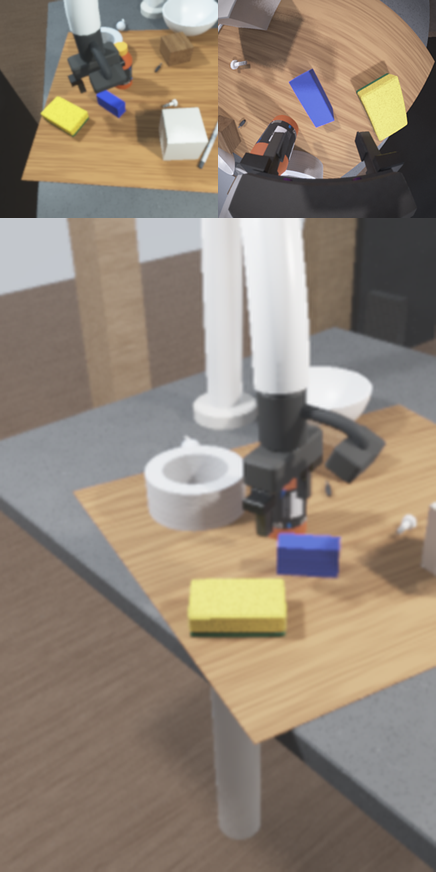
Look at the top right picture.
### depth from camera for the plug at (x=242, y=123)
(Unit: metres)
about 0.155 m

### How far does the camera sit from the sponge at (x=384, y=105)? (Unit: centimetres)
about 12.2 cm

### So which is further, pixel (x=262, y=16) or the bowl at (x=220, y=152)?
the bowl at (x=220, y=152)

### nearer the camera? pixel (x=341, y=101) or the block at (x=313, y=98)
the block at (x=313, y=98)

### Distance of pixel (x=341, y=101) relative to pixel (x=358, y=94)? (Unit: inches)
about 1.1 in

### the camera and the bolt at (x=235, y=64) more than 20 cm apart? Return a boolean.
false

